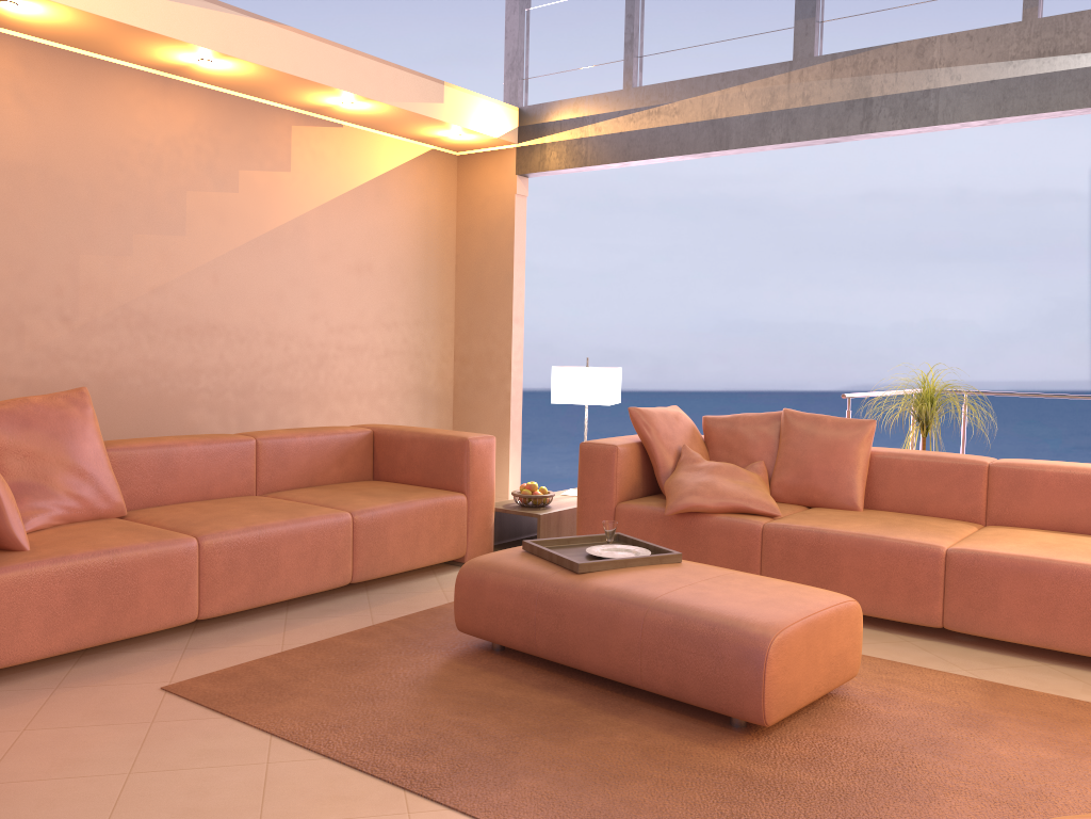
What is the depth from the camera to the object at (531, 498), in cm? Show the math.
Opposite edges: (512, 496), (554, 496)
Physical size parallel to the image plane ≈ 22.7 cm
Size in pixels = 554 - 512 = 42 px
Focal length ≈ 940 px
Depth = focal length × physical size / size in pixels = 940 × 22.7 / 42 = 508.0 cm
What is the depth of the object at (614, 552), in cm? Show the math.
Opposite edges: (585, 551), (650, 551)
Physical size parallel to the image plane ≈ 23.9 cm
Size in pixels = 650 - 585 = 65 px
Depth = focal length × physical size / size in pixels = 940 × 23.9 / 65 = 345.6 cm
